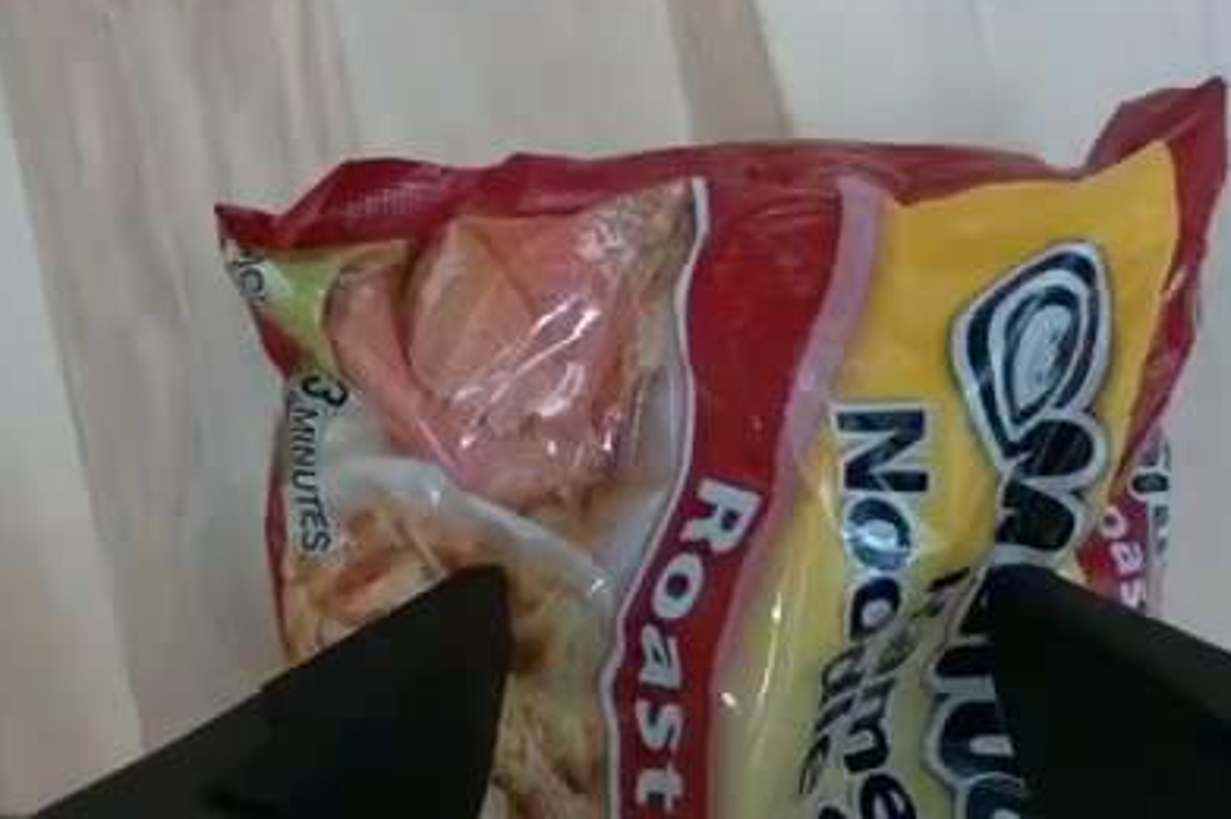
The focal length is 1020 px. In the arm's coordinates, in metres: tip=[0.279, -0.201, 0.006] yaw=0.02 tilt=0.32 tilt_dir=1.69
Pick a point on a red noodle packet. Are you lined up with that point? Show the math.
Red noodle packet: pixel (706, 521)
Where the gripper would land: (745, 615)
Gap right in the image ≈ -0.005 m
Gap up in the image ≈ 0.012 m
Image right, in the arm's axes = (cos(yaw), sin(yaw)) = (cos(0.02), sin(0.02)) = (1.000, 0.020)
Image up, in the arm's axes = (-sin(yaw), cos(yaw)) = (-0.020, 1.000)
Move = gap right · image right + gap up · image up = -0.005 · (1.000, 0.020) + 0.012 · (-0.020, 1.000) = (-0.005, 0.012) m
New position = tip + move = (0.279, -0.201) + (-0.005, 0.012) = (0.274, -0.189) m
Length of the move = √((-0.005)² + 0.012²) = 0.013 m
Lined up (within 0.02 m)? 0.013 < 0.02, so yes
